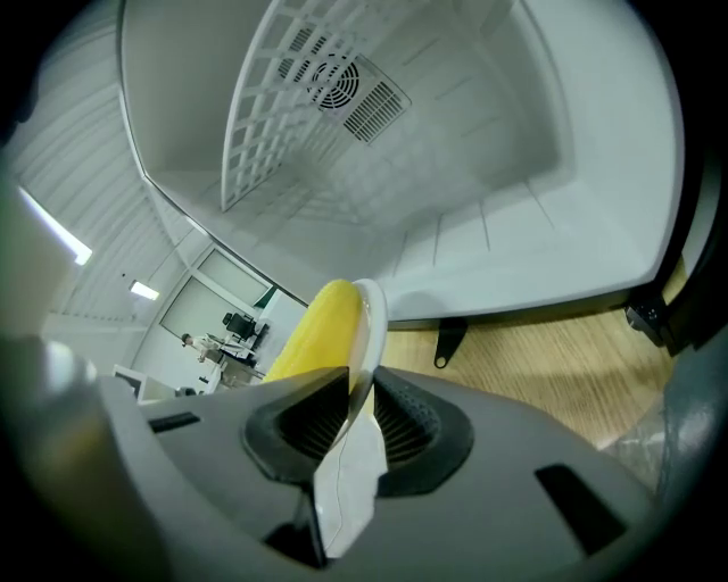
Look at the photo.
Operator: If you stretched a string from the spot at pixel (505, 327) straight to the spot at pixel (352, 206), how long would it be in centimeters? Leave out the unit.
Robot: 33.2
Operator: Tell me how far into the scene the spot at pixel (505, 327) sits, measured from the camera. Answer in centimeters. Leave out the unit.
Robot: 14.3
Operator: How much distance separates the camera from the spot at pixel (363, 330) in centimeters? Leave out the unit.
Robot: 13.5
Operator: Need the camera-distance difference: the spot at pixel (352, 206) minus the spot at pixel (471, 308). Answer in centimeters. Leave out the unit.
Robot: 20.2
Operator: What's the camera's distance to the spot at pixel (473, 174) in centimeters? Leave out the unit.
Robot: 20.1
Operator: Which one is more in the foreground, the spot at pixel (470, 225) or the spot at pixel (325, 435)?
Robot: spot at pixel (325, 435)
Operator: Estimate how far the spot at pixel (363, 330) lies from the spot at pixel (325, 435) in the physical scene. Answer in centimeters. Leave out the unit.
Robot: 7.9
